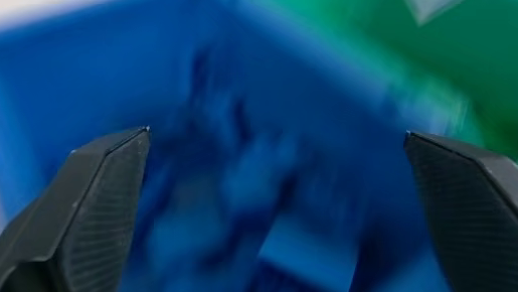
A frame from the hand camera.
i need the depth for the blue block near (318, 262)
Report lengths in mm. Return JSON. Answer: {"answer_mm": 148}
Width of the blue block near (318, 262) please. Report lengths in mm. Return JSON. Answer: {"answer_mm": 19}
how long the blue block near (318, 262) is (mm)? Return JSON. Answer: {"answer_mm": 34}
